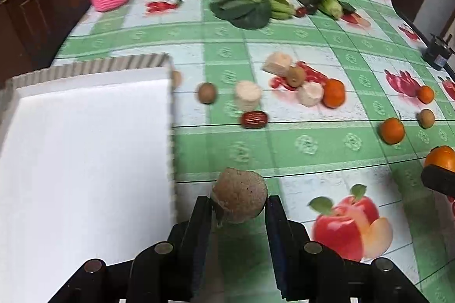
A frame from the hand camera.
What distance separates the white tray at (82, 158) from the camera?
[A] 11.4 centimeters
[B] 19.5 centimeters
B
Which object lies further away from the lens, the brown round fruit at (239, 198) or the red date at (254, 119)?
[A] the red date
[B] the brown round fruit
A
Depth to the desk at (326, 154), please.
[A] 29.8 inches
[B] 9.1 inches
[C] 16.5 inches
B
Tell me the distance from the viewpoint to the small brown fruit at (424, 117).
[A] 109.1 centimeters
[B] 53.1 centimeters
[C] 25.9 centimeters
C
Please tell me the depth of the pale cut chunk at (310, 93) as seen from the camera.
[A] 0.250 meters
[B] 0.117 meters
A
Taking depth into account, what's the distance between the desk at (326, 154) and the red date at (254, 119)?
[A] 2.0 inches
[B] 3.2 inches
B
